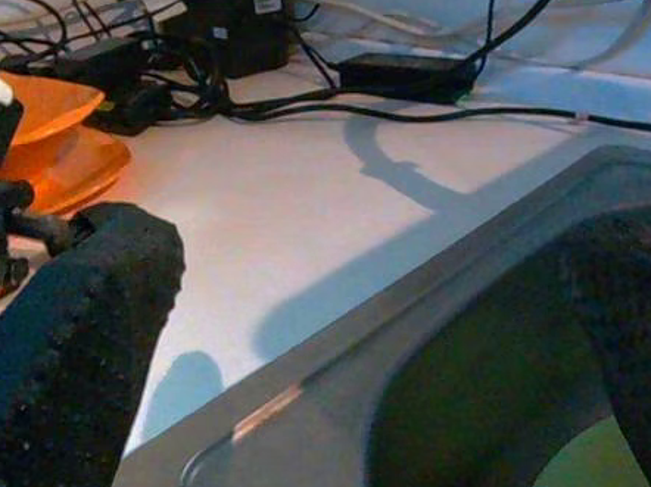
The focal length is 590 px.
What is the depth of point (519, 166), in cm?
41.3
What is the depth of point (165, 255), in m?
0.092
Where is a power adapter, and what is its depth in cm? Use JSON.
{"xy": [402, 77], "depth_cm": 55.8}
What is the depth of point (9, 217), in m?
0.283
